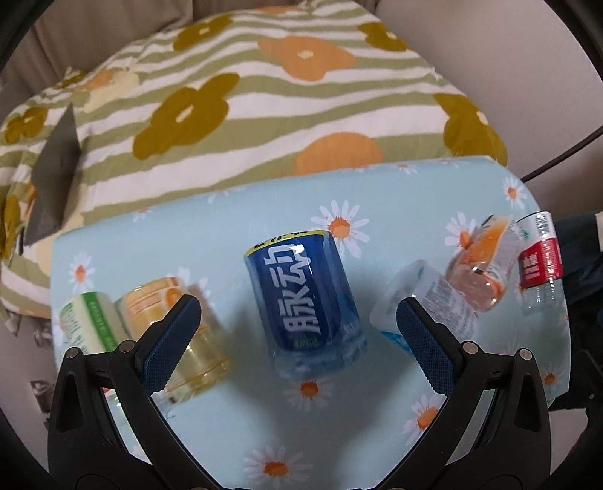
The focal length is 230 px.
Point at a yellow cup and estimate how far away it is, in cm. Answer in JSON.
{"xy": [207, 355], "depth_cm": 12.8}
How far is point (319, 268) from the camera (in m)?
0.13
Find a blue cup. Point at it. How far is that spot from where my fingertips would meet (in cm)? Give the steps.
Where the fingertips would meet: at (299, 291), depth ≈ 13.1 cm
Blue cup: at (305, 297), depth ≈ 12.4 cm
Forward = object depth − fingertip depth = 12.4 − 13.1 = -0.7 cm
Right of the fingertips ≈ 0.3 cm
Down from the fingertips ≈ 0.2 cm
Distance = √(forward² + right² + down²) = √((-0.7)² + 0.3² + 0.2²) = 0.8 cm
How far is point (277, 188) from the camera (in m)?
0.21
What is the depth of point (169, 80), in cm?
52.5
